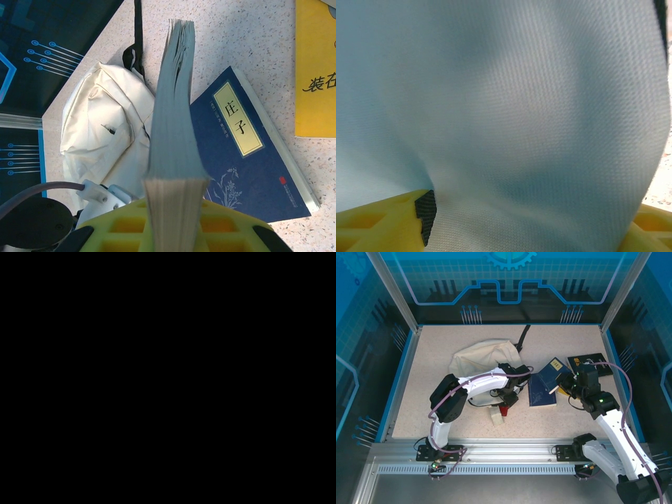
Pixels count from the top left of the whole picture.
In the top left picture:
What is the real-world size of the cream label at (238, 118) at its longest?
3.6 inches
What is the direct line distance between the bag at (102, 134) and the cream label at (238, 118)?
12.1 inches
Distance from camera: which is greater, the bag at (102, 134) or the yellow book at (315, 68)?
The bag
